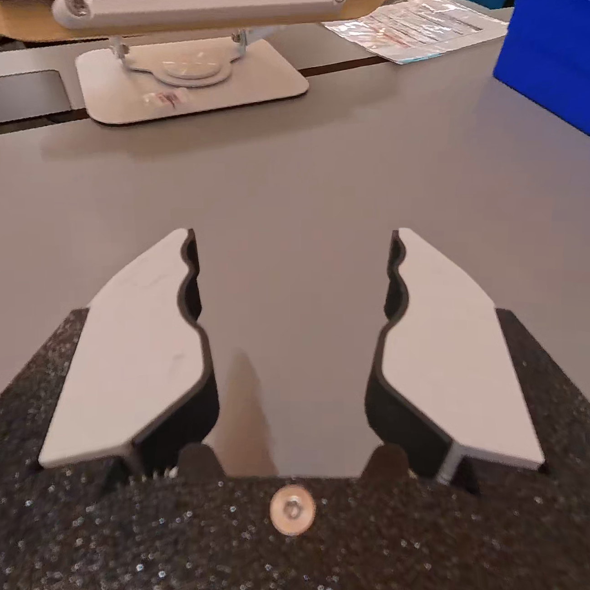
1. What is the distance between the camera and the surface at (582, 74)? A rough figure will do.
34 cm or so.
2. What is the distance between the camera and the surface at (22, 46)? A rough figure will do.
180 cm or so.
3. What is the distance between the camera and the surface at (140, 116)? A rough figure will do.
32 cm or so.
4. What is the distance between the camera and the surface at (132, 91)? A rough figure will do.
35 cm or so.
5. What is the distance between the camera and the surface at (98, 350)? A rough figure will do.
8 cm or so.
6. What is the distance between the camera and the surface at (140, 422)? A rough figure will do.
7 cm or so.
